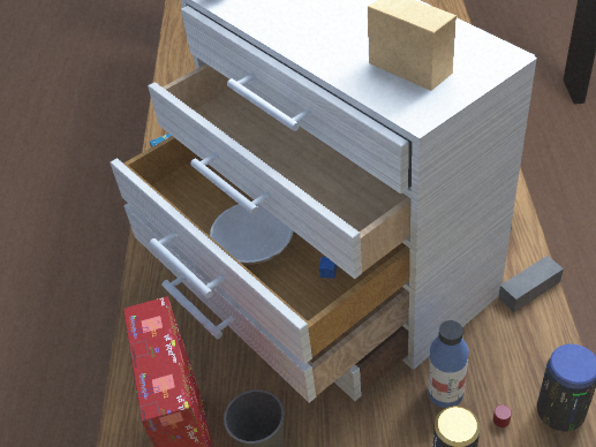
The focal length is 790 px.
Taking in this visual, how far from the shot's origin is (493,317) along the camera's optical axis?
1.181m

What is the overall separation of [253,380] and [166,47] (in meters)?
0.906

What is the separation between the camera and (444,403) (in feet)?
3.529

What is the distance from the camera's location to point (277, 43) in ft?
3.165

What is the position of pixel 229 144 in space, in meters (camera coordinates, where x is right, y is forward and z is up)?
(-0.085, 0.991, 0.099)

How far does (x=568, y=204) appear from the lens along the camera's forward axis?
2.201m

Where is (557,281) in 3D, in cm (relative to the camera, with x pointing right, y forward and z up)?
(40.1, 120.7, -9.0)

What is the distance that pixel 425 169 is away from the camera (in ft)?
2.824

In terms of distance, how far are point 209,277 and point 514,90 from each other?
0.454m

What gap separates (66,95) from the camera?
2.775m

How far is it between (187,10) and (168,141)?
197mm

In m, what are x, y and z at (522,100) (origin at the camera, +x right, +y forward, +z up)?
(0.267, 0.929, 0.146)

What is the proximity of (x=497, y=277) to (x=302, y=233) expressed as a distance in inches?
14.28

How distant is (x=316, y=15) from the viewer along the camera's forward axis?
1000 millimetres

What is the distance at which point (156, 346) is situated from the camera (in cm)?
91.8

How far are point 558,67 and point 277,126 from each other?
5.969ft

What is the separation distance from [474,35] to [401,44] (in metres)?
0.130

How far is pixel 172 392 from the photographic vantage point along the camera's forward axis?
0.873 metres
